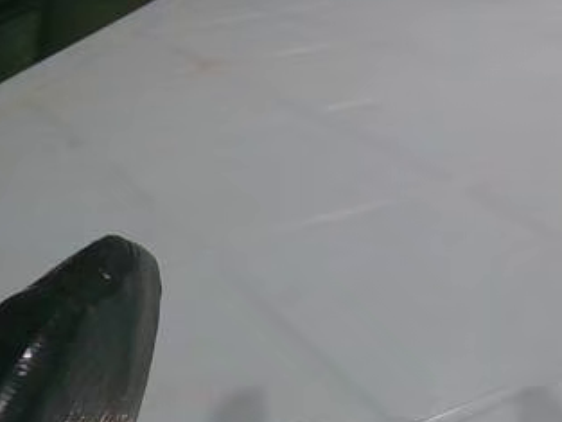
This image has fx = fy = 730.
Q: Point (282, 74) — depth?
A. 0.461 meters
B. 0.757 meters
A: A
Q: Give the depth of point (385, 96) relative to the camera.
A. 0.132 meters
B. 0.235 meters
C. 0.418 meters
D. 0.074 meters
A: C
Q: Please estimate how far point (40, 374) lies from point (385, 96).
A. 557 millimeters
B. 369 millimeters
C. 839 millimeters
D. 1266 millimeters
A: B
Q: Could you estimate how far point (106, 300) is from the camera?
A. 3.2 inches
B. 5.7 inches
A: A
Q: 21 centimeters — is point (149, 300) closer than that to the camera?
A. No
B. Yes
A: B
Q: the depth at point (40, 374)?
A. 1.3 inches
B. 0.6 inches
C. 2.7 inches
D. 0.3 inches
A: C
